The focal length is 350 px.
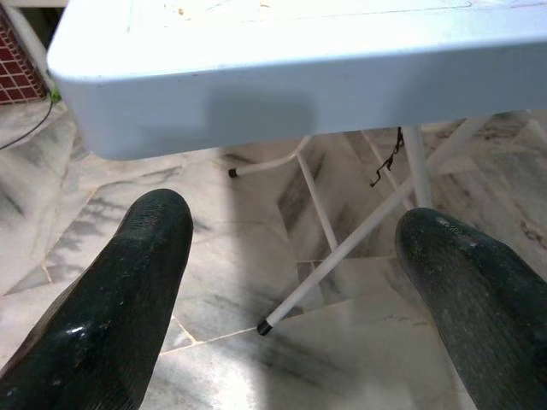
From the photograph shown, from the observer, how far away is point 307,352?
2.398 feet

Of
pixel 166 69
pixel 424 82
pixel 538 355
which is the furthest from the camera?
pixel 424 82

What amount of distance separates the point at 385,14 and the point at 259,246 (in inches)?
29.64

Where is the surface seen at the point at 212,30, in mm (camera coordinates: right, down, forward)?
(-25, -71, 137)

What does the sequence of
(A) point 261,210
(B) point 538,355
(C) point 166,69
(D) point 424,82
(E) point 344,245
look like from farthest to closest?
(A) point 261,210 → (E) point 344,245 → (D) point 424,82 → (C) point 166,69 → (B) point 538,355

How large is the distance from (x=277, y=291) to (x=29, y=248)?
2.142 feet

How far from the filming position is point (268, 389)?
2.264 feet

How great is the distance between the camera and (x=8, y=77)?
1.146m

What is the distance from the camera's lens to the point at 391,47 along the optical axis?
0.131 m

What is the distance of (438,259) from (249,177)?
939mm

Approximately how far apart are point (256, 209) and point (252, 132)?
0.797 metres

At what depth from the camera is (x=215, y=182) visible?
0.999 meters

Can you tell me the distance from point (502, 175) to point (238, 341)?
923 millimetres

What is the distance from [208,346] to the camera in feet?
2.420

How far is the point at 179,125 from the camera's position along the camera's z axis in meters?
0.135

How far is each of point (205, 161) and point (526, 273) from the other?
1.030 m

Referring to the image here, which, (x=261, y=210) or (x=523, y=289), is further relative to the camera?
(x=261, y=210)

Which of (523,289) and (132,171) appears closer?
(523,289)

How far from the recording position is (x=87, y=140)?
0.137 metres

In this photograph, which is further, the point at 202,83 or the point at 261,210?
the point at 261,210

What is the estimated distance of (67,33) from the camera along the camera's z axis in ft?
0.435

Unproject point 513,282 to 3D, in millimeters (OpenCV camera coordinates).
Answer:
(45, 14, 64)

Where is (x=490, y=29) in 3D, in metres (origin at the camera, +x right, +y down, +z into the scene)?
(0.091, -0.074, 0.141)
